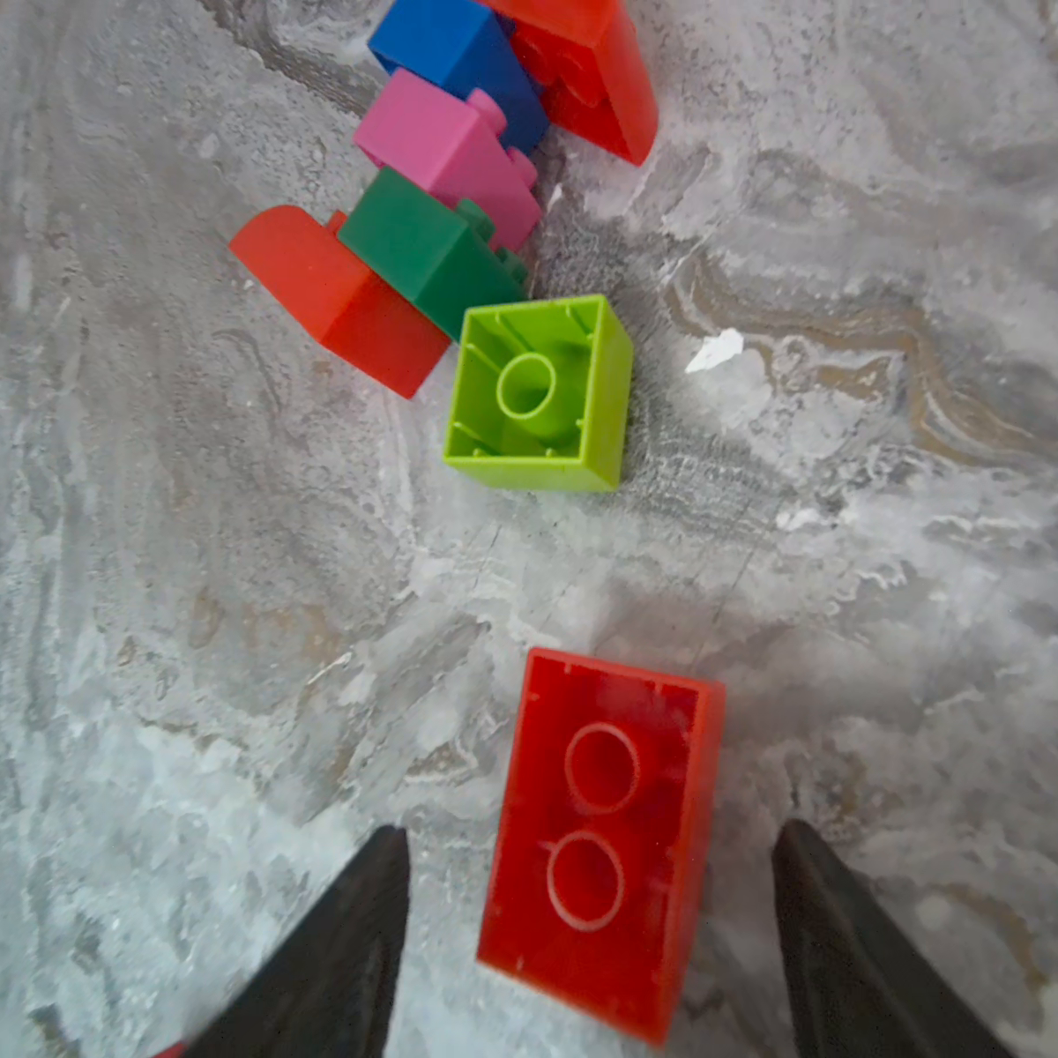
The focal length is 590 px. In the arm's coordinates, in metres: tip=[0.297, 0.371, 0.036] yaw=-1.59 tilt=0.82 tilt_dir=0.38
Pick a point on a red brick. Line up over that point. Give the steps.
Red brick: at (601, 841)
Spot straight below the gripper: (600, 859)
Gap right in the image ≈ 0.001 m
Gap up in the image ≈ 0.003 m
Image right, in the arm's axes = (cos(yaw), sin(yaw)) = (cos(-1.59), sin(-1.59)) = (-0.019, -1.000)
Image up, in the arm's axes = (-sin(yaw), cos(yaw)) = (1.000, -0.019)
Move = gap right × image right + gap up × image up = 0.001 × (-0.019, -1.000) + 0.003 × (1.000, -0.019) = (0.003, -0.001) m
New position = tip + move = (0.297, 0.371) + (0.003, -0.001) = (0.300, 0.370) m
Length of the move = √(0.003² + (-0.001)²) = 0.003 m
Lined up already (within 0.02 m)? 0.003 < 0.02, so yes
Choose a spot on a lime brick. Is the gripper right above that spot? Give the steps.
Lime brick: at (538, 394)
Spot straight below the gripper: (600, 859)
Gap right in the image ≈ -0.016 m
Gap up in the image ≈ 0.081 m
Image right, in the arm's axes = (cos(yaw), sin(yaw)) = (cos(-1.59), sin(-1.59)) = (-0.019, -1.000)
Image up, in the arm's axes = (-sin(yaw), cos(yaw)) = (1.000, -0.019)
Move = gap right × image right + gap up × image up = -0.016 × (-0.019, -1.000) + 0.081 × (1.000, -0.019) = (0.081, 0.014) m
New position = tip + move = (0.297, 0.371) + (0.081, 0.014) = (0.378, 0.385) m
Length of the move = √(0.081² + 0.014²) = 0.082 m
Lined up (within 0.02 m)? 0.082 ≥ 0.02, so no
